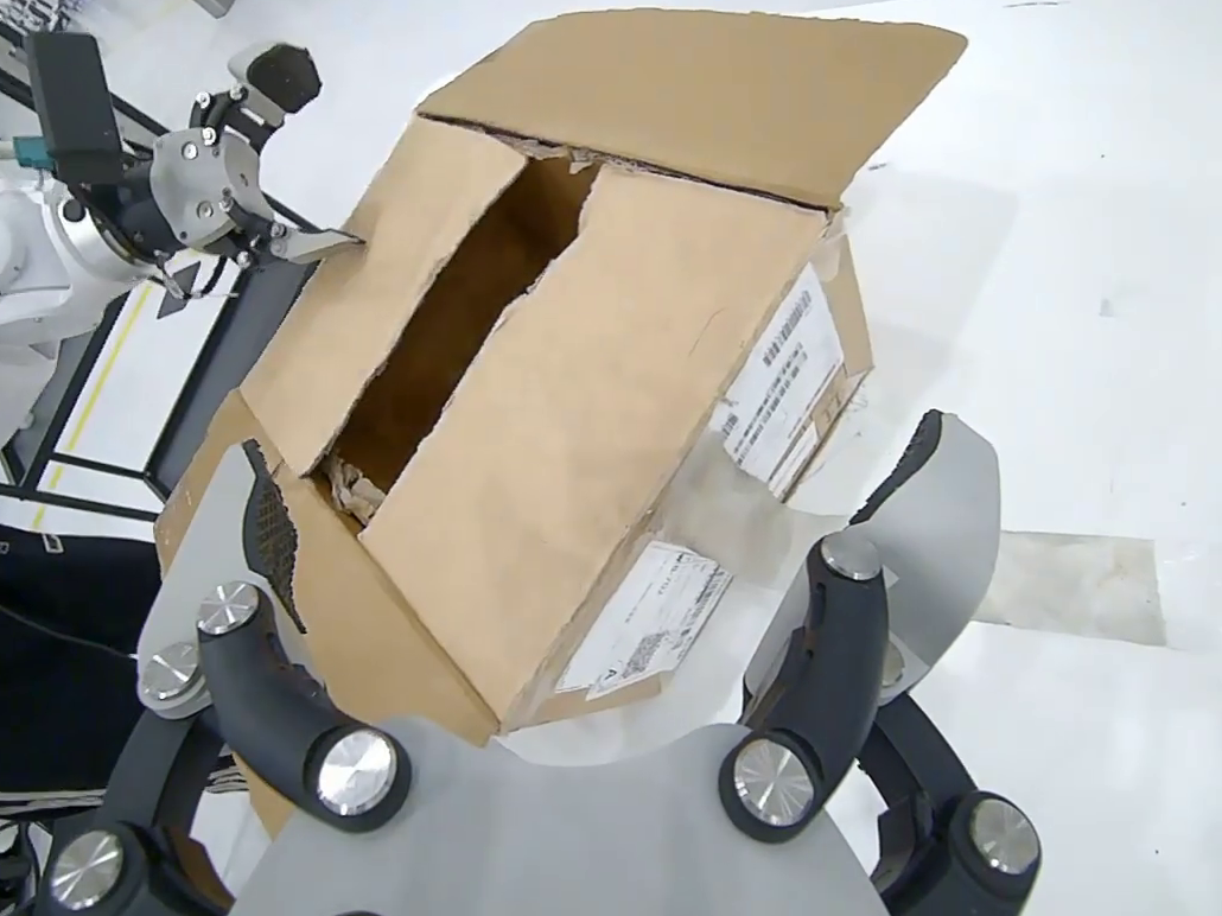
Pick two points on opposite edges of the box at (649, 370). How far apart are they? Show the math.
True size ≈ 33.1 cm
Edges: (369, 187), (802, 470)
Apparent size = sqrt((802 - 369)^2 + (470 - 187)^2) = 517 px
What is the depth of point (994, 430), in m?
0.295
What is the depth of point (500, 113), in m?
0.343
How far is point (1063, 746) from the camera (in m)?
0.239
